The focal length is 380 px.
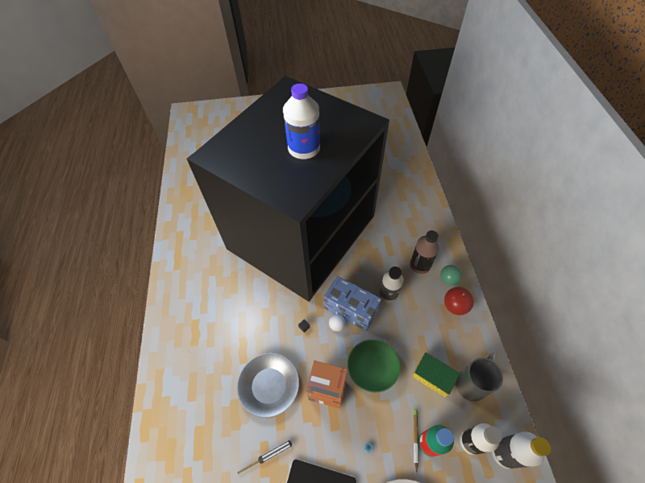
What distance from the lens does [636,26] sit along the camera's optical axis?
3.697 feet

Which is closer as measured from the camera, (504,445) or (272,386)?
(504,445)

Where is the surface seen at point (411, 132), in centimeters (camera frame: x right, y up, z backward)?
(32.2, 39.5, -138.8)

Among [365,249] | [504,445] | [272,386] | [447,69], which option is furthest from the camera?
[447,69]

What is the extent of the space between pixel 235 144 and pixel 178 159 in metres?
0.588

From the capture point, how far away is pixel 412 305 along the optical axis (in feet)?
3.380

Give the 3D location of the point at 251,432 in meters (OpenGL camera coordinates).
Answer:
(-0.162, -0.435, -0.872)

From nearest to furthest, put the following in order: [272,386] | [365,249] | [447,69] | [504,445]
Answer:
[504,445] → [272,386] → [365,249] → [447,69]

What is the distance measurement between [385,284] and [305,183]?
35.2 centimetres

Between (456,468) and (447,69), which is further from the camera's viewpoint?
(447,69)

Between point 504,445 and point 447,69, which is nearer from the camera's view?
point 504,445

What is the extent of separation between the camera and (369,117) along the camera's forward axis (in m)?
0.880

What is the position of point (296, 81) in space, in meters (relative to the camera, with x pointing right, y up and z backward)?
(-0.065, 0.398, -0.956)

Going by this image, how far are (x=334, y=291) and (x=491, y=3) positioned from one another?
101.7 centimetres

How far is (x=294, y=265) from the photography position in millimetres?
903

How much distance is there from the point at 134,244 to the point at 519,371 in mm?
2026

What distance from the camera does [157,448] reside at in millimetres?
858

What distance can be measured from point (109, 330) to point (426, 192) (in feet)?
5.555

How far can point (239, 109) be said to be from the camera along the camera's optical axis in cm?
147.3

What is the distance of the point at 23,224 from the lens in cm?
231.3

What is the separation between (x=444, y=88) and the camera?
1.611 meters

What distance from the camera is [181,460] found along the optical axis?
0.846 meters

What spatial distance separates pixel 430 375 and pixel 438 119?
1221mm
